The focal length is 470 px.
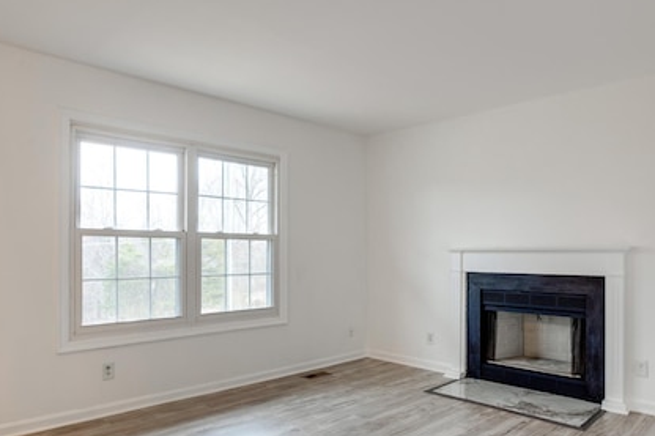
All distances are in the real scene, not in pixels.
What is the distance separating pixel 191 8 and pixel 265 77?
3.50ft

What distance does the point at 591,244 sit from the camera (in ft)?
12.2

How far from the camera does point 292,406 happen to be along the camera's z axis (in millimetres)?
3657

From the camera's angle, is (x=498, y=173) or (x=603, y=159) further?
(x=498, y=173)

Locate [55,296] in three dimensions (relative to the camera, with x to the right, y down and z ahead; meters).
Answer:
(-1.88, 0.55, 3.39)

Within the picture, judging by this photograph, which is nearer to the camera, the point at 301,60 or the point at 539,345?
the point at 301,60

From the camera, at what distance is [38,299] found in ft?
10.9

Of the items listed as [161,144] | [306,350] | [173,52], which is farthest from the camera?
[306,350]

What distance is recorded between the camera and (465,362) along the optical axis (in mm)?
4430

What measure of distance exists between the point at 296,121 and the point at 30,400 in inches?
127

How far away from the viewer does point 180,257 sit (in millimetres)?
4054

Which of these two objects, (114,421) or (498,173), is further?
(498,173)

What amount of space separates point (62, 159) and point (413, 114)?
302 centimetres

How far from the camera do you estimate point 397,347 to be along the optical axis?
512 centimetres

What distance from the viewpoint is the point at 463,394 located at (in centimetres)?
389

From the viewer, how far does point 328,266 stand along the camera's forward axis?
5098 mm

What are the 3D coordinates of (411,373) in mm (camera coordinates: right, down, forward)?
(848, 1559, 4612)

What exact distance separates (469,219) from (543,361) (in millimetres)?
1469

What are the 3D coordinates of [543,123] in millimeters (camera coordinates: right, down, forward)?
(1902, -822, 4077)

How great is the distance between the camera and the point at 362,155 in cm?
555

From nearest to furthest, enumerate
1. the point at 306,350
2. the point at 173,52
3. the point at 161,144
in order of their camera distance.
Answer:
the point at 173,52, the point at 161,144, the point at 306,350

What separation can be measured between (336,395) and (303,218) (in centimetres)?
182

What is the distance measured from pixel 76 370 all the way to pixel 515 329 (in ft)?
12.2
